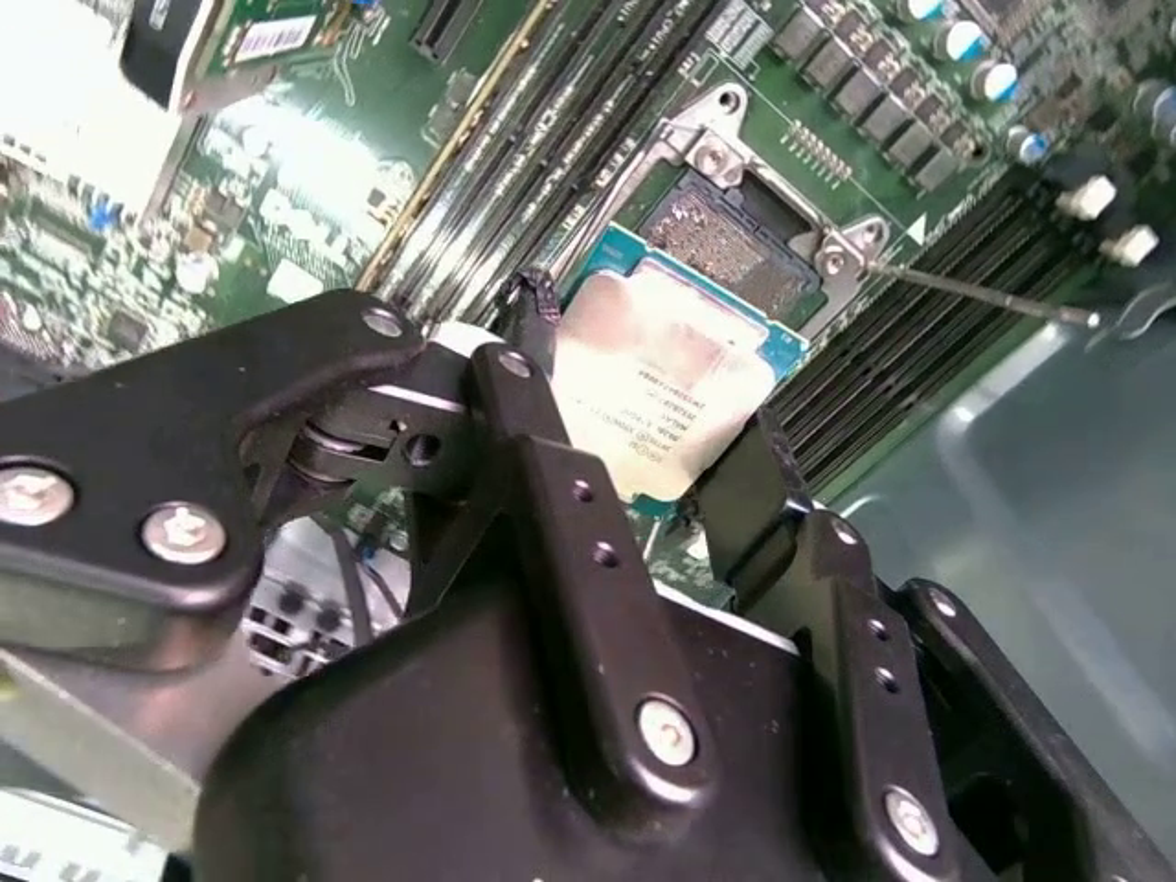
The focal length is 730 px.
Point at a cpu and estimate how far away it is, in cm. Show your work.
Position in the image: (673, 395)
Endpoints: (561, 321), (738, 433)
Size in the image = sqrt((738 - 561)^2 + (433 - 321)^2) = 209 px
Physical size: about 4.3 cm
Depth = focal length * physical size / size in the image = 730 * 4.3 / 209 = 15.0 cm
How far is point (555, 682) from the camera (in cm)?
6.9
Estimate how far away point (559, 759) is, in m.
0.065
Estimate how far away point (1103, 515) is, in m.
0.177
